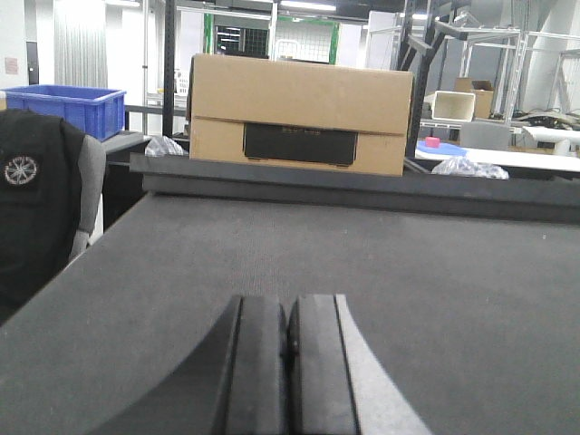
Input: How far is the spot at pixel x=93, y=360 from where the picture was taken? Tell me briefly.
Output: Roughly 39.1 centimeters.
Input: How far is the spot at pixel x=351, y=105 from where the picture was taken? Tell me briefly.
Output: Roughly 92.6 centimeters.
Input: How far is the spot at pixel x=166, y=36 from where the picture was taken? Tell me briefly.
Output: Roughly 176.0 centimeters.
Input: How far is the spot at pixel x=442, y=224 from where the picture was taken? Tell me briefly.
Output: Roughly 88.8 centimeters.
